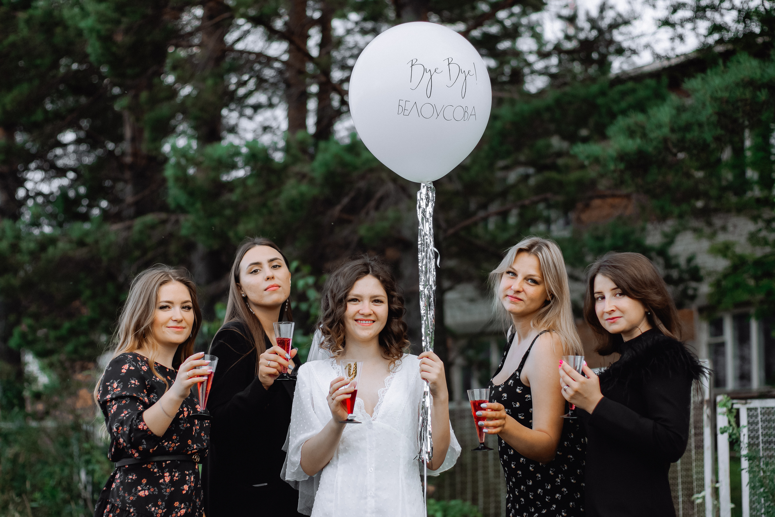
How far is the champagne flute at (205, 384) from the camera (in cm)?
427.0
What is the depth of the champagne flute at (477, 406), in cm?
435.0
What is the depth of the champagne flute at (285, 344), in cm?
452.0
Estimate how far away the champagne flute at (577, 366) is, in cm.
435.0
